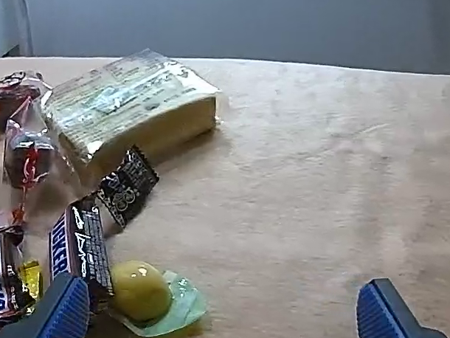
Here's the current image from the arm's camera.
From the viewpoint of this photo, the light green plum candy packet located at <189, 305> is 19 cm away.
